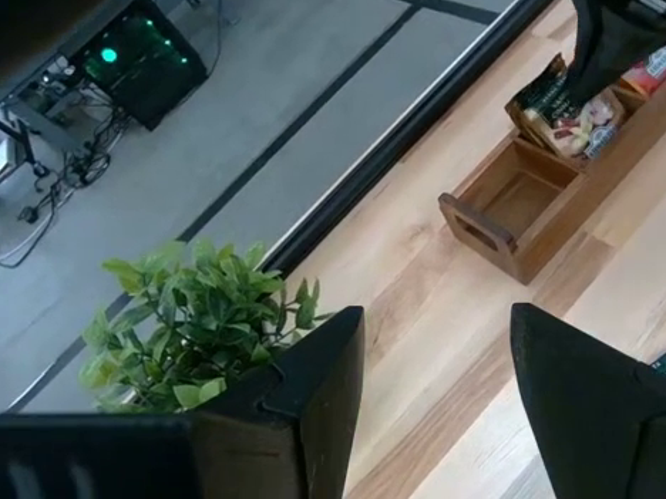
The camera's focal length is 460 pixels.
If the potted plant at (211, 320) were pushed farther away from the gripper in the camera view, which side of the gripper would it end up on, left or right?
left
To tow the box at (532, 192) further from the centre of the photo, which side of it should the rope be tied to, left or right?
right
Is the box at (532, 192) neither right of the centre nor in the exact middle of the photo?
no
